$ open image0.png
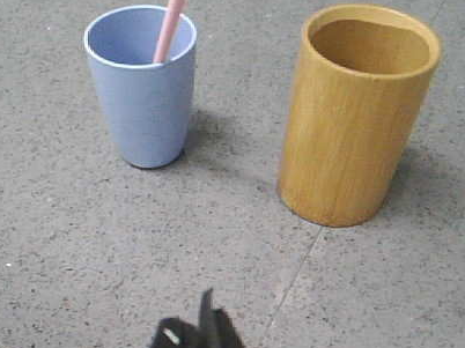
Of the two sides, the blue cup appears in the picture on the left.
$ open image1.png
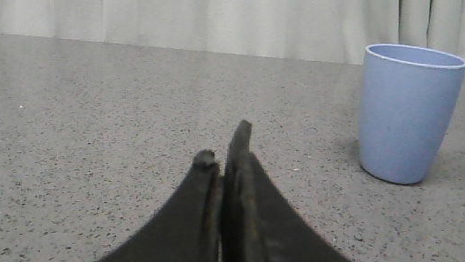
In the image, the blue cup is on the right.
